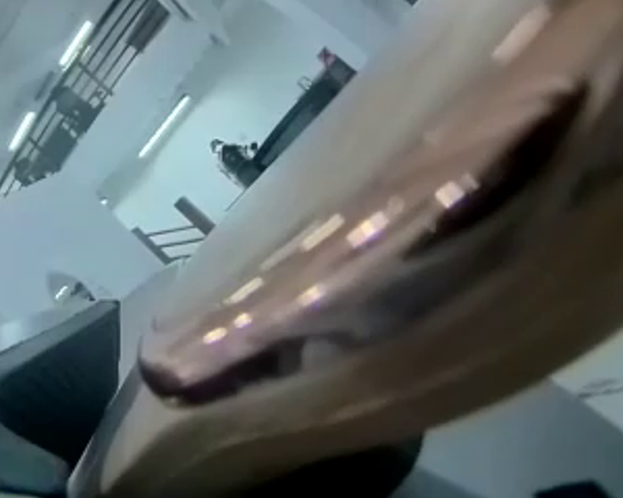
The z-distance from the camera to point [244, 123] is 4.12 metres.
The estimated depth of point [7, 144] from the camera is 4.79 metres.
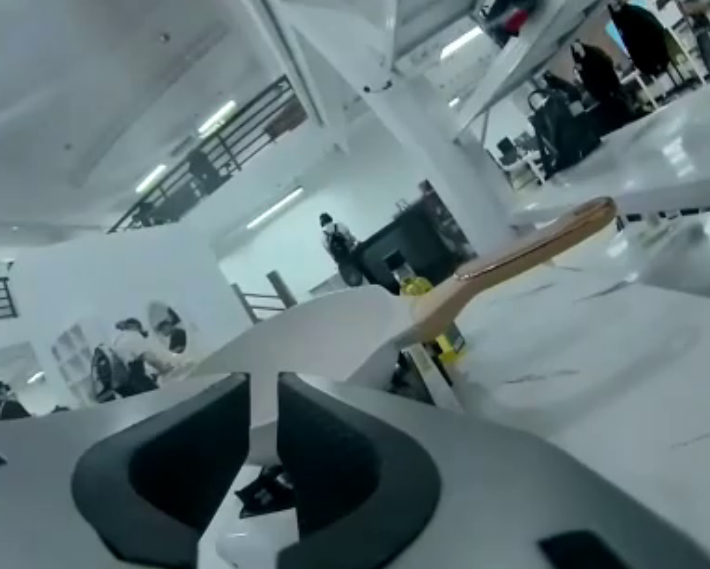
The z-distance from the camera to point [482, 250] is 1.39 metres.
The estimated depth of point [279, 255] from the camera is 4.76 metres.
